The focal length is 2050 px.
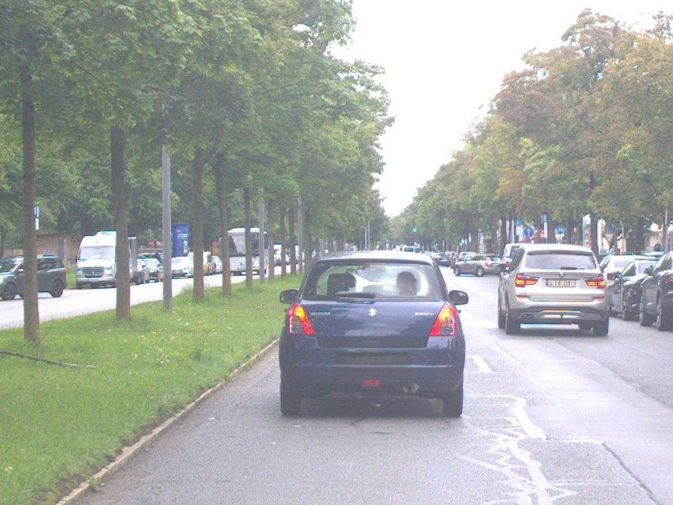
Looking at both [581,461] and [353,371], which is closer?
[581,461]

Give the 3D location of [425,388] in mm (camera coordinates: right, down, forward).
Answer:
(756, 1149, 17445)

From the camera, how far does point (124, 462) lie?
13823 mm

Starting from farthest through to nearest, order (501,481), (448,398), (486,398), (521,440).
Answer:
(486,398)
(448,398)
(521,440)
(501,481)

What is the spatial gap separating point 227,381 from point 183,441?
5.24 meters

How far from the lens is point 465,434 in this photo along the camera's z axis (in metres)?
17.1

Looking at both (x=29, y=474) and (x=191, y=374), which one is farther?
(x=191, y=374)

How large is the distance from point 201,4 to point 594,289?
1309 centimetres

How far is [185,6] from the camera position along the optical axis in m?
23.0

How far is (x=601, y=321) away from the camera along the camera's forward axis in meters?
35.9

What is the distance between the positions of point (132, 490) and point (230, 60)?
44.7 feet

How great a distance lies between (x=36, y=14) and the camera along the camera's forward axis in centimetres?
1961

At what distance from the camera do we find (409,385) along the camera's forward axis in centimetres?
1744

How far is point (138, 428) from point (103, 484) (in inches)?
112

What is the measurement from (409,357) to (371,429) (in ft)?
2.26

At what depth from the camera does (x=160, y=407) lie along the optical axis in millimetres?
16711

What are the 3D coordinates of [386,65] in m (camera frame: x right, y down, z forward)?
(1.07, -4.02, 44.30)

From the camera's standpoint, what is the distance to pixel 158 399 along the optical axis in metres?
17.4

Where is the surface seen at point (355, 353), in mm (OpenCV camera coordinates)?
(166, 858, 17563)

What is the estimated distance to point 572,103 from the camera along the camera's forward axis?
68401mm

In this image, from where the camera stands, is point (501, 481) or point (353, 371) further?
point (353, 371)

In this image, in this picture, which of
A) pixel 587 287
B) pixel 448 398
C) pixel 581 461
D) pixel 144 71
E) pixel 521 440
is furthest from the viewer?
pixel 587 287

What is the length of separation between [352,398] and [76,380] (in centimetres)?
348
